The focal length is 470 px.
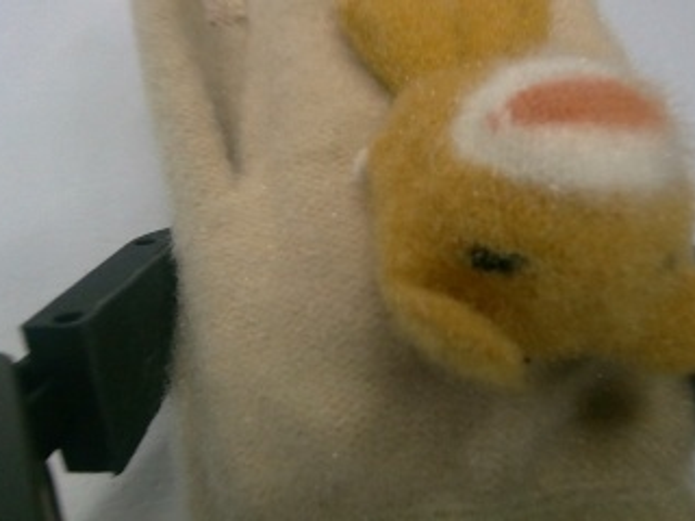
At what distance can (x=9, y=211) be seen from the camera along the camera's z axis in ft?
0.374

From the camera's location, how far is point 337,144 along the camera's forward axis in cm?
7.3

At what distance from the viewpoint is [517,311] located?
57 mm

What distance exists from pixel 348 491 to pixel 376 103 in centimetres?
5.7

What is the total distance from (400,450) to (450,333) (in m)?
0.018

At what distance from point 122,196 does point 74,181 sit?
0.040 ft

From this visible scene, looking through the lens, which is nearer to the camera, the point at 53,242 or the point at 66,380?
the point at 66,380

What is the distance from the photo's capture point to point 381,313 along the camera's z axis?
65 millimetres

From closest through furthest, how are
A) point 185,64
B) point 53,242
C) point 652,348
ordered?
point 652,348
point 185,64
point 53,242

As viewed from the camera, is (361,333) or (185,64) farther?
(185,64)

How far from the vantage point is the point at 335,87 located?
0.076 metres

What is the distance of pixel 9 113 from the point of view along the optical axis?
121mm

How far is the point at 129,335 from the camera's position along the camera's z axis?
0.076 m

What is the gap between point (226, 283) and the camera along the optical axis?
7.2 centimetres

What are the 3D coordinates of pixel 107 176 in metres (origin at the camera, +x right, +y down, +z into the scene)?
(-0.058, -0.020, 0.117)

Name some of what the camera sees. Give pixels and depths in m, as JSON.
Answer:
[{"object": "glove", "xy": [285, 326], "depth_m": 0.068}]

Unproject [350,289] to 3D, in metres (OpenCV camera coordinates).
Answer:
(0.001, 0.004, 0.066)
